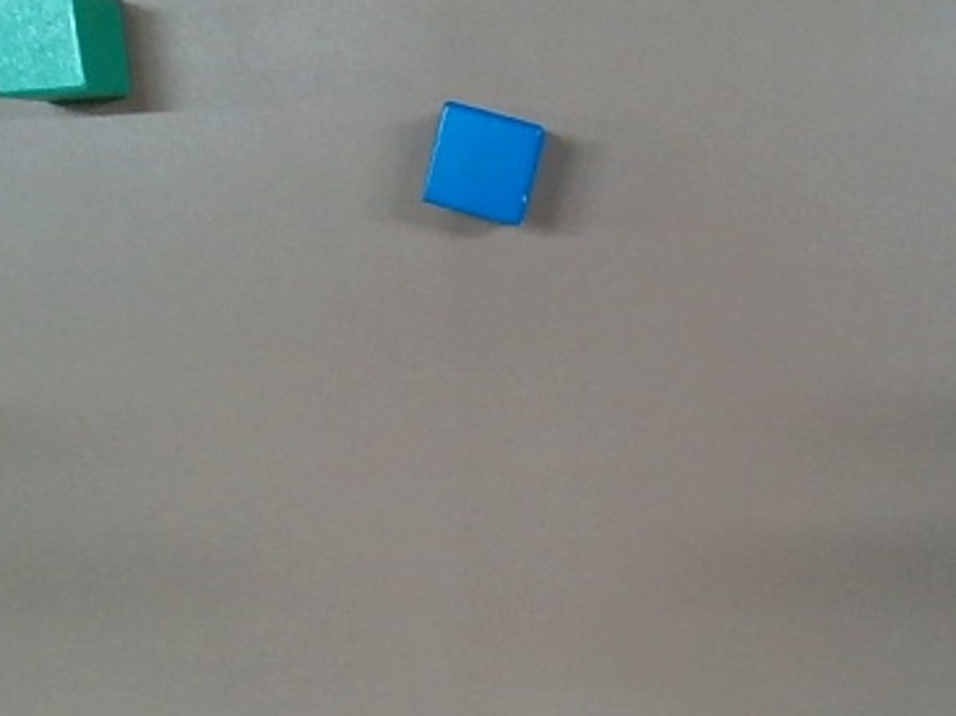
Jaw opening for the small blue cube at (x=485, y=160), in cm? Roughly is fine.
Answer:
around 5 cm
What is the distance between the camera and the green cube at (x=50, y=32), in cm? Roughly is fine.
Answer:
around 49 cm
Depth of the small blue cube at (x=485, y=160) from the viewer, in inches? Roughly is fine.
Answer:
around 19 in
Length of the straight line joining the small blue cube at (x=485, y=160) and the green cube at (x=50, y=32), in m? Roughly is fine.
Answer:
around 0.22 m
